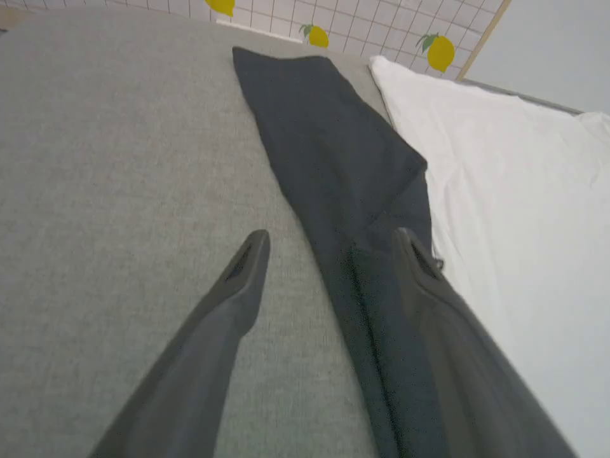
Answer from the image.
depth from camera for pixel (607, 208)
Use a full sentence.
Seen from the camera, pixel (607, 208) lies at a depth of 0.290 metres.

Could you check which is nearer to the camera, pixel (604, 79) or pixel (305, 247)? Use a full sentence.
Of pixel (604, 79) and pixel (305, 247), the shallower in depth is pixel (305, 247).

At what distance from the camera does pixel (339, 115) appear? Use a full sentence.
The distance between the camera and pixel (339, 115) comes out to 0.275 metres.

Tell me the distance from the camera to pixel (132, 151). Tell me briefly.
In camera coordinates, pixel (132, 151) has a depth of 0.213 metres.

